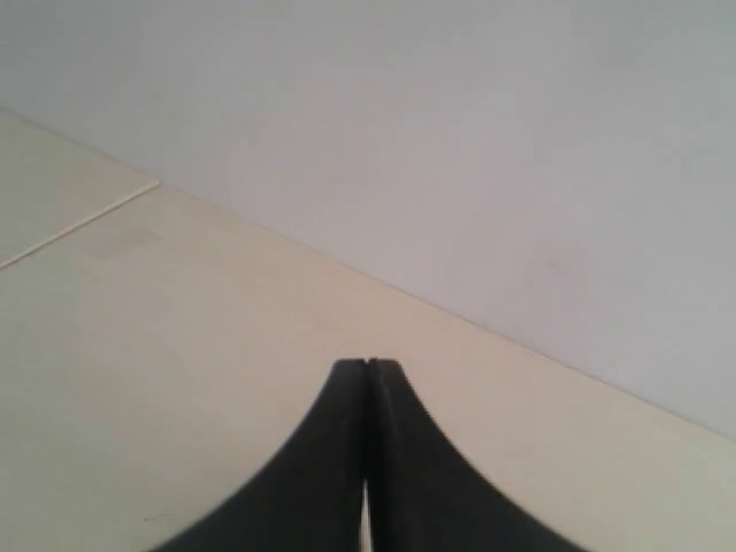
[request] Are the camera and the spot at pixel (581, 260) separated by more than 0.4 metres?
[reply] yep
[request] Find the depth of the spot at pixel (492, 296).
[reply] approx. 74.5 centimetres
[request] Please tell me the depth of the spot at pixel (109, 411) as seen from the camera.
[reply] approx. 45.4 centimetres
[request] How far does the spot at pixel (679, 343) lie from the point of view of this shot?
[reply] approx. 71.3 centimetres
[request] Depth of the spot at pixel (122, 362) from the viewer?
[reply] approx. 49.9 centimetres
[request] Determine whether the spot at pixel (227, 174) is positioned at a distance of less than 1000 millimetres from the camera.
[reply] yep
